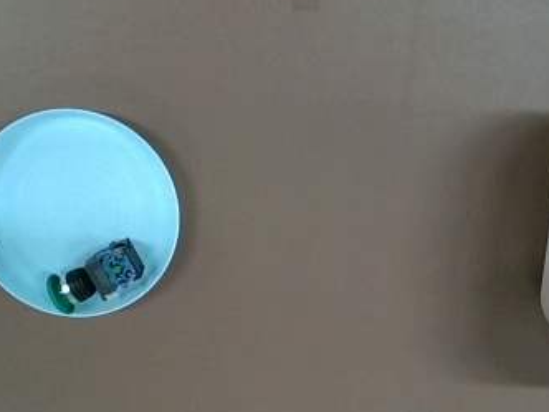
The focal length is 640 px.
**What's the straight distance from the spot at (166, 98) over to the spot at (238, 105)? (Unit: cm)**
6.2

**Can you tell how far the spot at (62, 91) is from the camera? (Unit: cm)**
54.1

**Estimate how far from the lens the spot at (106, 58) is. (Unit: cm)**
53.6

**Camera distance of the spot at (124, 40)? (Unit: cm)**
53.3

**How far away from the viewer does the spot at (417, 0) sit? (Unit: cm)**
53.0

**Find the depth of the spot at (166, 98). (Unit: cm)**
54.5

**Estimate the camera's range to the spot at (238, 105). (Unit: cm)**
54.7

